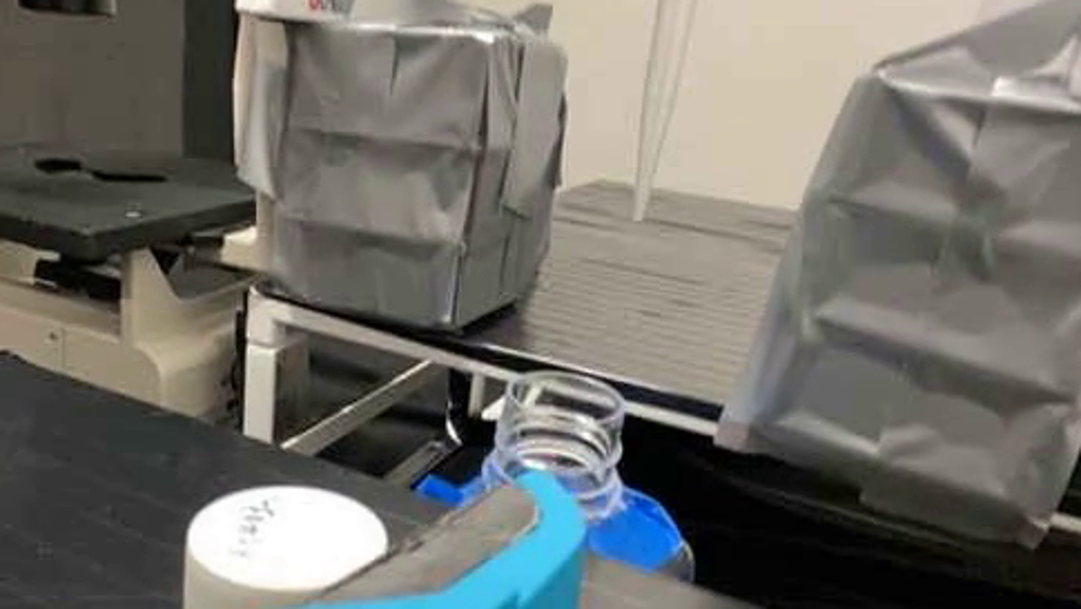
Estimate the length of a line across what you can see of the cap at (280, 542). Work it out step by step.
True span ≈ 3.8 cm
Edge pixels: (184, 581), (369, 508)
Span in the image = √((369 - 184)² + (581 - 508)²) = 199 px
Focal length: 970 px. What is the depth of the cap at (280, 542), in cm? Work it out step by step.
Depth = focal length × true span / span in the image = 970 × 3.8 / 199 = 18.5 cm
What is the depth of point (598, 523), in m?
0.268
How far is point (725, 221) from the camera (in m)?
0.707
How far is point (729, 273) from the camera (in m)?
0.544
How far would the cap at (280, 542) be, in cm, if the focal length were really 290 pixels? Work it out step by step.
Depth = focal length × true span / span in the image = 290 × 3.8 / 199 = 5.5 cm
